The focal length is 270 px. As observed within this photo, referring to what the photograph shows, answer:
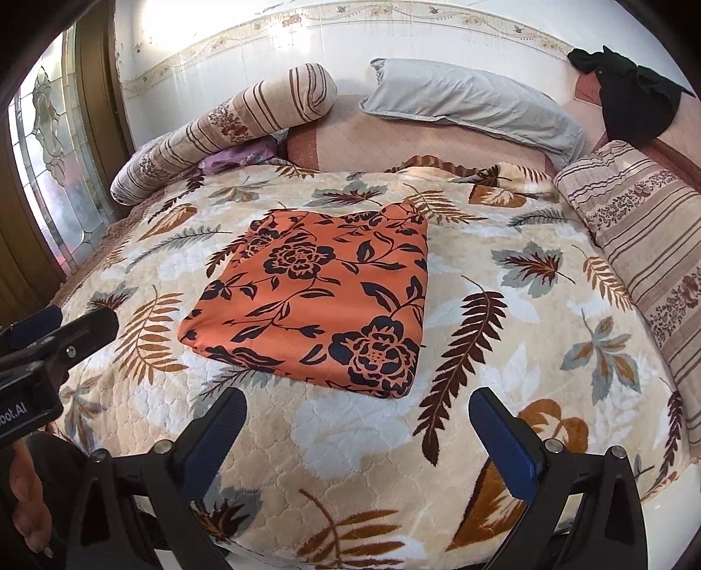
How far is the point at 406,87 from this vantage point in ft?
1.46

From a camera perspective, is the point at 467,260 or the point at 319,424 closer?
the point at 319,424

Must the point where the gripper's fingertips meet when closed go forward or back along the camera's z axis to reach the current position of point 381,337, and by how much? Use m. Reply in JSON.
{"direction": "forward", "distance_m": 0.104}

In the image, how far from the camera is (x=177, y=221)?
507 millimetres

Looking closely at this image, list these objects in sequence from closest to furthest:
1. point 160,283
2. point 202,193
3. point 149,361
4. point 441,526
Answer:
point 441,526, point 149,361, point 160,283, point 202,193

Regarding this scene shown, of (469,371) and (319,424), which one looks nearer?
(319,424)

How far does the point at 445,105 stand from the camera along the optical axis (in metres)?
0.46

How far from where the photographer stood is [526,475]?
5.6 cm

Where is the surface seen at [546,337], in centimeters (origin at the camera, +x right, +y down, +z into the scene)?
(23.8, 3.6, 27.3)

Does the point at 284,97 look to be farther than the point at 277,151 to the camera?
No

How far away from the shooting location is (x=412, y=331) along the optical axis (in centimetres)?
24.3

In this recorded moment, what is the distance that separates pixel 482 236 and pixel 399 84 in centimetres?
39.5

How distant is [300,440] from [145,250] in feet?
1.75

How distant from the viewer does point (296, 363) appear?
0.22m

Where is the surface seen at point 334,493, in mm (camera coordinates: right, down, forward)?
(-16, 147, 180)

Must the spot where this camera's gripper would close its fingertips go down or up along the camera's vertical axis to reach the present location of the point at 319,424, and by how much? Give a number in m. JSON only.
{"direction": "down", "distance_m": 0.064}

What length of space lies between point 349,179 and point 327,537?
0.66 metres

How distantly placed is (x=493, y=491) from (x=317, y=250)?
319 mm

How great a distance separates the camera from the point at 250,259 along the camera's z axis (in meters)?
0.32

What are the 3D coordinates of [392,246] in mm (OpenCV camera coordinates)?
(46, -76, 322)

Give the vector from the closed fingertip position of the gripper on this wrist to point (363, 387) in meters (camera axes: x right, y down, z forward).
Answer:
(0.006, 0.031, 0.094)

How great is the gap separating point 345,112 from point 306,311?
1.990ft

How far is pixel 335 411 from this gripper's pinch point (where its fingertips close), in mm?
114

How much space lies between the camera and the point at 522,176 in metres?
0.53

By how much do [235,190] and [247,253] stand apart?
36.7 cm

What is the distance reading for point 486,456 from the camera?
19.0 cm

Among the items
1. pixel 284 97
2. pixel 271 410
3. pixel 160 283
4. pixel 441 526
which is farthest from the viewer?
pixel 284 97
